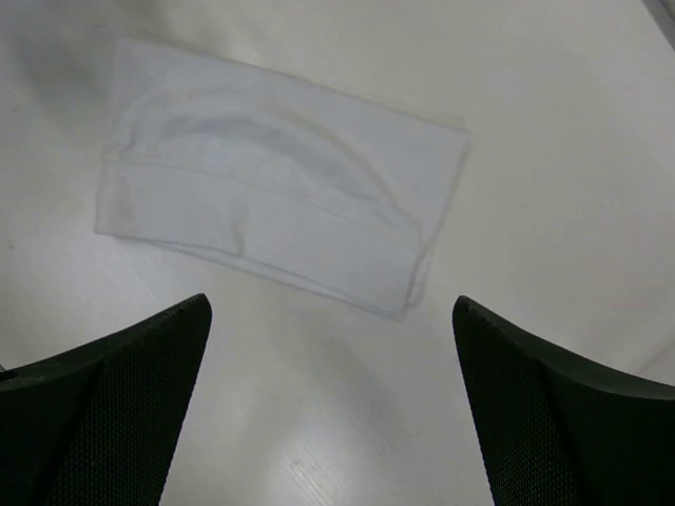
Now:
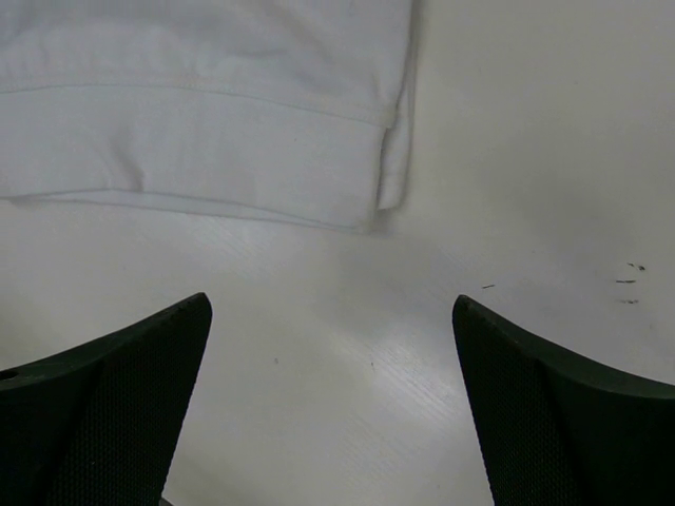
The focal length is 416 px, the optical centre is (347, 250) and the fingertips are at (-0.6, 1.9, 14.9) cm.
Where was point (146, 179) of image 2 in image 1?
[247, 249]
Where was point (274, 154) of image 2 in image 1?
[347, 254]
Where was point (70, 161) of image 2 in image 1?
[191, 223]
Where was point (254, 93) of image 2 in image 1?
[344, 215]
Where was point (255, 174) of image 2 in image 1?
[330, 264]
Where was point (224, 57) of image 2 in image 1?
[329, 188]
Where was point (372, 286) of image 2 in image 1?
[390, 354]
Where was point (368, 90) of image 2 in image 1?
[416, 232]
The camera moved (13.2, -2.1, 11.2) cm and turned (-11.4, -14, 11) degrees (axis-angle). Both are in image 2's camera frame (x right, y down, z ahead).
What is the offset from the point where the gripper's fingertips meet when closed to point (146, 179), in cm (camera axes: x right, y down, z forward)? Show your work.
Same point in image 1: (247, 249)
Lens distortion: small
Corrected for the turn = (247, 249) rotated by (11.4, 14, -11) degrees = (343, 176)
Parallax in x = 343 - 146 = 197 px
Pixels from centre = 343 - 347 = -4 px
Depth = (focal length * move right - pixels from centre * move ahead) / parallax = (416 * 13.2 - (-4) * 11.2) / 197 = (5491.2 - (-44.8)) / 197 = 5536 / 197 = 28.1 cm
Right of the camera = (x - centre x) * depth / focal length = (146 - 347) * 28.1 / 416 = -13.6 cm
Down from the camera = (y - centre y) * depth / focal length = (179 - 250) * 28.1 / 416 = -4.8 cm
From the fingertips = (right, down, depth) - fingertips = (-13.6, -4.8, 28.1) - (-0.6, 1.9, 14.9) = (-13.0, -6.7, 13.2) cm
Between the fingers? no
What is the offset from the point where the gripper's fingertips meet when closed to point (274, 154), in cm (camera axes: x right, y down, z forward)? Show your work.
Same point in image 1: (347, 254)
Lens distortion: small
Corrected for the turn = (347, 254) rotated by (11.4, 14, -11) degrees = (444, 159)
Parallax in x = 444 - 274 = 170 px
Pixels from centre = 444 - 347 = 97 px
Depth = (focal length * move right - pixels from centre * move ahead) / parallax = (416 * 13.2 - 97 * 11.2) / 170 = (5491.2 - 1086.4) / 170 = 4404.8 / 170 = 25.9 cm
Right of the camera = (x - centre x) * depth / focal length = (274 - 347) * 25.9 / 416 = -4.5 cm
Down from the camera = (y - centre y) * depth / focal length = (154 - 250) * 25.9 / 416 = -6.0 cm
From the fingertips = (right, down, depth) - fingertips = (-4.5, -6.0, 25.9) - (-0.6, 1.9, 14.9) = (-3.9, -7.9, 11.0) cm
Between the fingers? no
